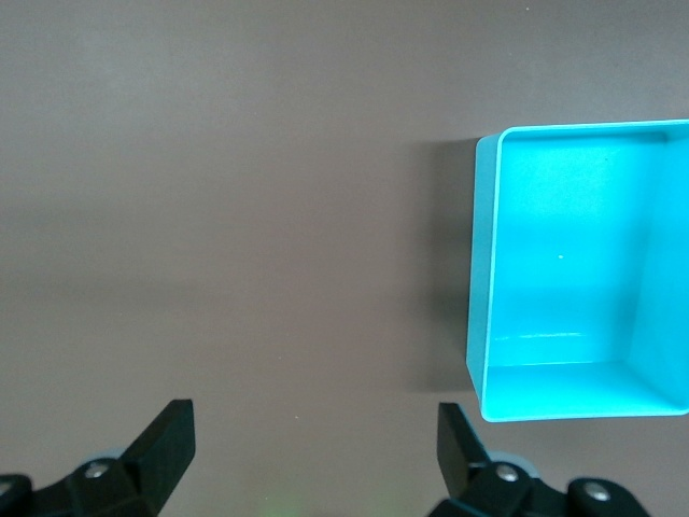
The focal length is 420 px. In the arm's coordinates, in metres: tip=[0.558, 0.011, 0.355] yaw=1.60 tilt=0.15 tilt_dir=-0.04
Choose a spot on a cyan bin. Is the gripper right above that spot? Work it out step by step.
Cyan bin: at (484, 269)
Going straight down, the gripper lands at: (338, 232)
Gap right in the image ≈ 0.162 m
Gap up in the image ≈ -0.032 m
Image right, in the arm's axes = (cos(yaw), sin(yaw)) = (cos(1.60), sin(1.60)) = (-0.029, 1.000)
Image up, in the arm's axes = (-sin(yaw), cos(yaw)) = (-1.000, -0.029)
Move = gap right × image right + gap up × image up = 0.162 × (-0.029, 1.000) + (-0.032) × (-1.000, -0.029) = (0.027, 0.163) m
Target = tip + move = (0.558, 0.011) + (0.027, 0.163) = (0.585, 0.174) m
Distance to move = √(0.027² + 0.163²) = 0.165 m
Lined up (within 0.02 m)? 0.165 ≥ 0.02, so no
